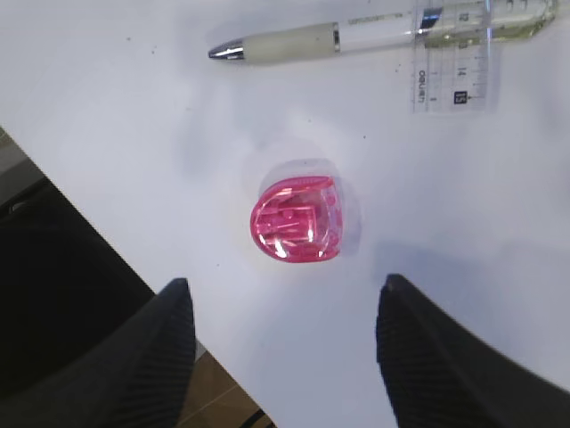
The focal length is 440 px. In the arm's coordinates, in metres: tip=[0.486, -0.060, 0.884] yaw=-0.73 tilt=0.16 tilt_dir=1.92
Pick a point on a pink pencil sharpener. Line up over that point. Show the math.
Pink pencil sharpener: pixel (296, 219)
Going straight down, the gripper lands at: (302, 198)
Gap right in the image ≈ -0.003 m
Gap up in the image ≈ -0.010 m
Image right, in the arm's axes = (cos(yaw), sin(yaw)) = (cos(-0.73), sin(-0.73)) = (0.745, -0.667)
Image up, in the arm's axes = (-sin(yaw), cos(yaw)) = (0.667, 0.745)
Move = gap right × image right + gap up × image up = -0.003 × (0.745, -0.667) + (-0.010) × (0.667, 0.745) = (-0.009, -0.005) m
New position = tip + move = (0.486, -0.060) + (-0.009, -0.005) = (0.477, -0.065) m
Distance to move = √((-0.009)² + (-0.005)²) = 0.010 m
Lined up to begin with (within 0.02 m)? 0.010 < 0.02, so yes
